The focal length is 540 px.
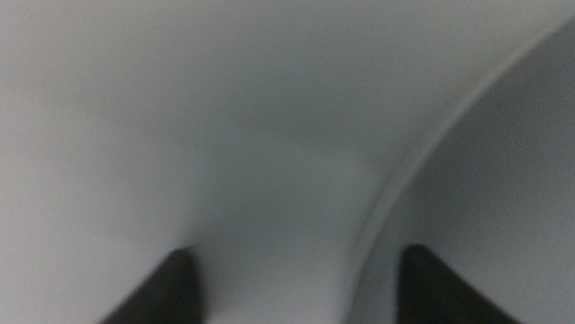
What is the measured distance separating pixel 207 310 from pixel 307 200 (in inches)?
1.32

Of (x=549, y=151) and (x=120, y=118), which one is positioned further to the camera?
(x=549, y=151)

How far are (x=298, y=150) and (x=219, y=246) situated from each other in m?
0.028

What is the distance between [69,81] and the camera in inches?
4.16

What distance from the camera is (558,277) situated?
0.142 meters

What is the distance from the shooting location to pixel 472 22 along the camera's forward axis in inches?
4.81

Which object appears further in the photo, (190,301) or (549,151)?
(549,151)

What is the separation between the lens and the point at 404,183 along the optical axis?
0.121 metres

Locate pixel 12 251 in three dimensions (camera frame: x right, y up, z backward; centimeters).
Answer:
(-5.6, -1.8, -11.0)

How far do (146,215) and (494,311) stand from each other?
70mm

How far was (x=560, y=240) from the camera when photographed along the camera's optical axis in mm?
139

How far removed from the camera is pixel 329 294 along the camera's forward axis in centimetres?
12.8

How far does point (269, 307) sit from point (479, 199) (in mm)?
56

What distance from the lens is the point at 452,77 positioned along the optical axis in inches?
4.88

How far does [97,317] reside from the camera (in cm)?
11.7

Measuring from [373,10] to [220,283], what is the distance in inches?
2.71

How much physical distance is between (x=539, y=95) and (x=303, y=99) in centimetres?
5.7

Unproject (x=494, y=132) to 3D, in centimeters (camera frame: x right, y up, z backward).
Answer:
(4.8, 0.7, -12.6)

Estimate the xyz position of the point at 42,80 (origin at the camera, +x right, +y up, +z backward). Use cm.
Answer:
(-4.7, 1.6, -10.4)

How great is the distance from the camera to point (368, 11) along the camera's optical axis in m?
0.116
